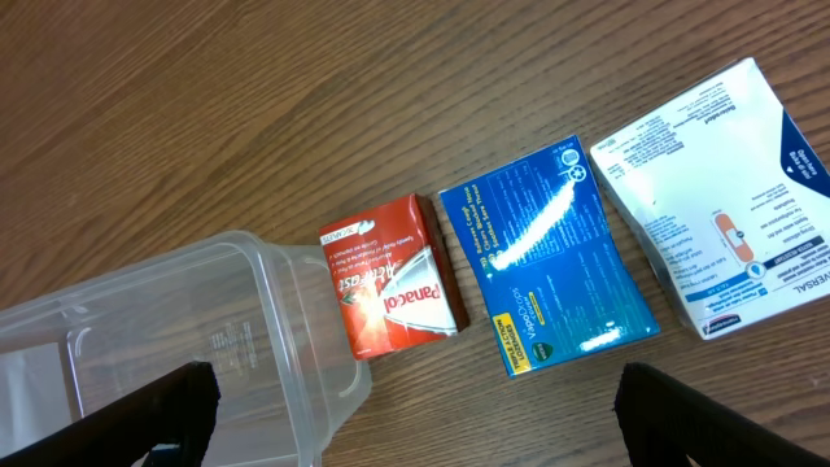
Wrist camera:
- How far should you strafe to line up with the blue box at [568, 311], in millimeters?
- Right by 82 mm
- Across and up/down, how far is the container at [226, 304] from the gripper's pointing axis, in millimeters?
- Left by 147 mm, then down by 118 mm
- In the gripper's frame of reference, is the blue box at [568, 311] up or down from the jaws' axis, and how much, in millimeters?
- Down by 59 mm
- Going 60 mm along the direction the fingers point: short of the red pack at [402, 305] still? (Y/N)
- Y
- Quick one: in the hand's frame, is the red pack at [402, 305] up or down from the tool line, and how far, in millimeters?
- Down by 74 mm
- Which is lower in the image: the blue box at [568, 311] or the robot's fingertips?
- The robot's fingertips
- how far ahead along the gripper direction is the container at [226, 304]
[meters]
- Approximately 0.20 m
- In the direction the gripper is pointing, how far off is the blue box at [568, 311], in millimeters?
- Approximately 112 mm
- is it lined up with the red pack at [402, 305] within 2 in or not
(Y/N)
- N
